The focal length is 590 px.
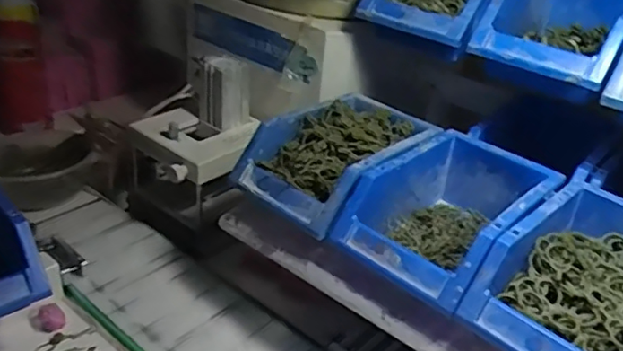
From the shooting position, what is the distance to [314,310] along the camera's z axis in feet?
2.204

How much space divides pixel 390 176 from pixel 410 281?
99 mm

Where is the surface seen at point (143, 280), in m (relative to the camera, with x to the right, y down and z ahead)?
(-0.176, 0.110, 0.628)

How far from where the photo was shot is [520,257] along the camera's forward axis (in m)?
0.454

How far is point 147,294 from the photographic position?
23.95 inches

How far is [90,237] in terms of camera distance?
688 millimetres

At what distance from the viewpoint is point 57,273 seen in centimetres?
59.1

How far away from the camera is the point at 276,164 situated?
572mm

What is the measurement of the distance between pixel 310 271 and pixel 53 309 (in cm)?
25.5

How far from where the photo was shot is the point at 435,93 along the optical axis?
31.00 inches

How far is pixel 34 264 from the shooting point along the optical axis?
0.508m

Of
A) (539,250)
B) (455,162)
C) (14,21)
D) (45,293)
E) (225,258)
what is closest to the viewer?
(539,250)

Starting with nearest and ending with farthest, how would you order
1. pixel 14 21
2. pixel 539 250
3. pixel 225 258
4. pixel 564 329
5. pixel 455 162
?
pixel 564 329, pixel 539 250, pixel 455 162, pixel 225 258, pixel 14 21

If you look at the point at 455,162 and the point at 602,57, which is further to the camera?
the point at 455,162

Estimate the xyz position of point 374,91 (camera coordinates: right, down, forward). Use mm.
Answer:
(80, -107, 744)

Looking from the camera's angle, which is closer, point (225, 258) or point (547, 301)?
point (547, 301)

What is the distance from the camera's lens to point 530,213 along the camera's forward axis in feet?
1.510

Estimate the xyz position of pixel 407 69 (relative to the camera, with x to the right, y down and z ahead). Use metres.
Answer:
(0.122, -0.135, 0.743)

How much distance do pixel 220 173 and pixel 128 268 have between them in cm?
14.0

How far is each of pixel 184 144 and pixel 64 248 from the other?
6.55 inches

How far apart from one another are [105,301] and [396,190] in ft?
1.025

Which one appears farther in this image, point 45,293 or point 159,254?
point 159,254

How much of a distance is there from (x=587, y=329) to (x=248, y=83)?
1.459ft
